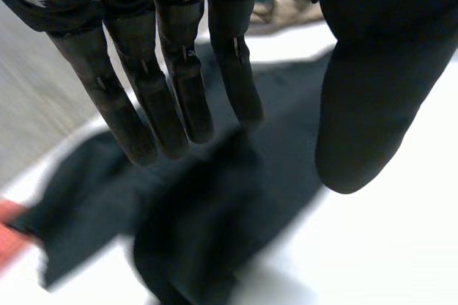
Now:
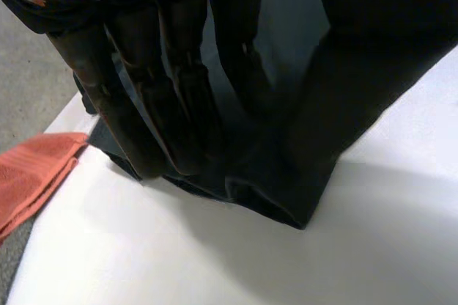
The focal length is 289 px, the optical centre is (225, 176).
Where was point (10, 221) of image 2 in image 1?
out of view
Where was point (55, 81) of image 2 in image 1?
[27, 145]
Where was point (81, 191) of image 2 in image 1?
[33, 267]
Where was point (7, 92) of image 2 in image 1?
out of view
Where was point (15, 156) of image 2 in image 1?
out of view
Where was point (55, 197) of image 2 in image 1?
[7, 267]
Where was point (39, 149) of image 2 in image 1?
[1, 217]
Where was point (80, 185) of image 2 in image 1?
[33, 261]
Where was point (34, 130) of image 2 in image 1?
out of view
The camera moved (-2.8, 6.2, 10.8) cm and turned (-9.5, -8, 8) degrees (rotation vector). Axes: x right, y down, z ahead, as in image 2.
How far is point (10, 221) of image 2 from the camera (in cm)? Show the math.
In image 1: out of view, so can't triangulate
Depth ~ 28.9 cm
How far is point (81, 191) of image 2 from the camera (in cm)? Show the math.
In image 1: (33, 267)
Lens distortion: small
Corrected for the turn = (33, 267) rotated by (9.5, 8, -8) degrees = (102, 232)
Parallax in y = 232 - 191 = 41 px
Pixels from centre = 232 - 176 = 56 px
Depth = (focal length * move down - pixels from centre * move ahead) / parallax = (289 * 6.2 - 56 * 10.8) / 41 = (1791.8 - 604.8) / 41 = 1187 / 41 = 29.0 cm
